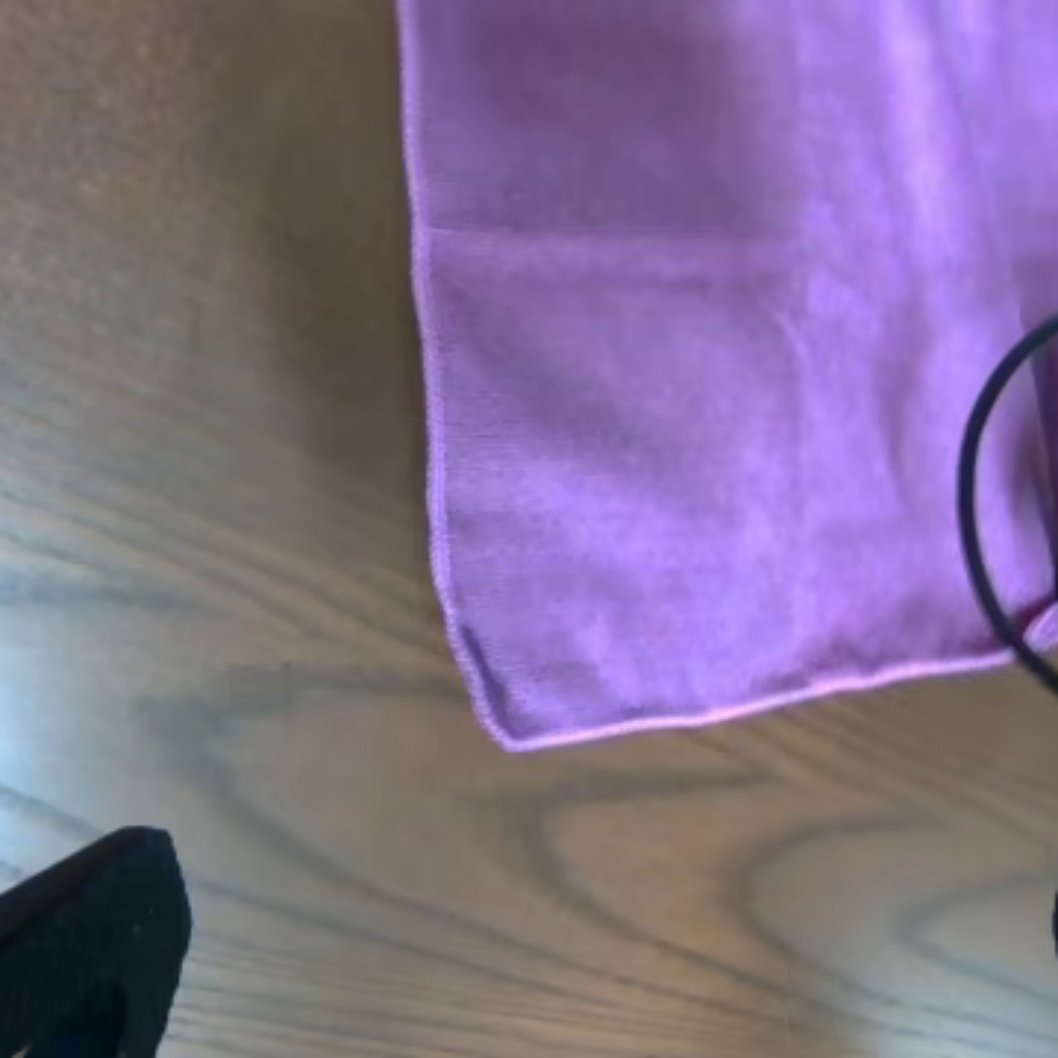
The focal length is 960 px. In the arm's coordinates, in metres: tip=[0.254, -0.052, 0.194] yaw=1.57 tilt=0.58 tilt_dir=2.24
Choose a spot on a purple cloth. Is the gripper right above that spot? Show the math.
Purple cloth: at (750, 186)
Where the gripper would land: (272, 575)
Error right in the image ~ 0.164 m
Error up in the image ~ 0.129 m
Image right, in the arm's axes = (cos(yaw), sin(yaw)) = (cos(1.57), sin(1.57)) = (0.001, 1.000)
Image up, in the arm's axes = (-sin(yaw), cos(yaw)) = (-1.000, 0.001)
Move = error right * image right + error up * image up = 0.164 * (0.001, 1.000) + 0.129 * (-1.000, 0.001) = (-0.129, 0.164) m
Goal = tip + move = (0.254, -0.052) + (-0.129, 0.164) = (0.125, 0.112) m
Distance to move = sqrt((-0.129)**2 + 0.164**2) = 0.209 m
Lined up (within 0.02 m)? 0.209 >= 0.02, so no
